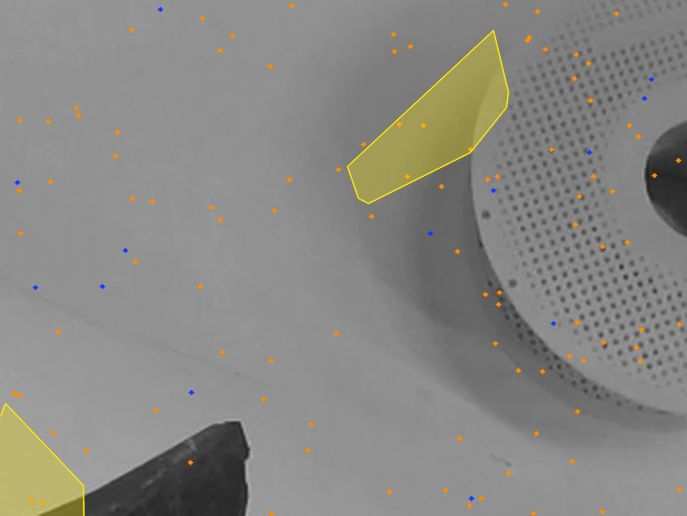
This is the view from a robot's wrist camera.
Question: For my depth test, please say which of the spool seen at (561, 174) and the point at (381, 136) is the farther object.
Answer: The point at (381, 136)

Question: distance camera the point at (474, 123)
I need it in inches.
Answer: 17.1 in

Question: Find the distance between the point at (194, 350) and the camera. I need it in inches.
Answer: 16.1 in

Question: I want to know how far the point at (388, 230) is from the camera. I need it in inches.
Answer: 16.5 in

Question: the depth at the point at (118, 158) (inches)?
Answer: 17.2 in

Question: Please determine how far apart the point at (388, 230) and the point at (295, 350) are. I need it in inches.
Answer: 2.8 in

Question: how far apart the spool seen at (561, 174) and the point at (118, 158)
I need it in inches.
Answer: 8.2 in

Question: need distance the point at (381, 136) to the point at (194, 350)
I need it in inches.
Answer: 5.3 in

